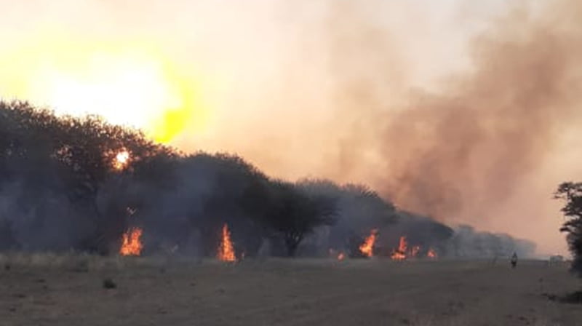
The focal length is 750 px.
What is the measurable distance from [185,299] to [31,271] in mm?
10540

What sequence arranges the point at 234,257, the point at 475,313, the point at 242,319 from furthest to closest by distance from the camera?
the point at 234,257
the point at 475,313
the point at 242,319

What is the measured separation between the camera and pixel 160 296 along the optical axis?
2750 cm

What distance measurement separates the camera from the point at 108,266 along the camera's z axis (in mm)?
38656

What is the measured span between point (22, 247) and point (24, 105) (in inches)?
453

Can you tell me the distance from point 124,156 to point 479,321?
46024mm

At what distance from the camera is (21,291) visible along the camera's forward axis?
27.0 meters

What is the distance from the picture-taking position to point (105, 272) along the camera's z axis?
3594cm

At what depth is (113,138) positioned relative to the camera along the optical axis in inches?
2514

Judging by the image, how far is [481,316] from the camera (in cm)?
2561

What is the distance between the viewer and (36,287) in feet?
94.1

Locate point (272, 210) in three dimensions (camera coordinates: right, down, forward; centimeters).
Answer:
(-197, 507, 7969)

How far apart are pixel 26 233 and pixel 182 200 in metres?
17.5

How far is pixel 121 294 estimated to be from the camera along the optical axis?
27.5m

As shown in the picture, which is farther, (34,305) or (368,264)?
(368,264)

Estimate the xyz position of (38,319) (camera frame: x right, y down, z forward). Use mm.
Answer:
(-6685, 4157, 19875)

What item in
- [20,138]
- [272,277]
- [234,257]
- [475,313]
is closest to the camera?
[475,313]

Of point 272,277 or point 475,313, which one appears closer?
point 475,313

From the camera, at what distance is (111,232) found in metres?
67.1

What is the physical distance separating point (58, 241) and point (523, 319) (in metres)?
47.3

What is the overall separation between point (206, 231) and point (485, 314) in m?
55.7

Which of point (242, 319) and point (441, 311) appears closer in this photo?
point (242, 319)

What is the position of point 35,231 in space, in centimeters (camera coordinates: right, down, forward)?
(-2156, 580, 6319)
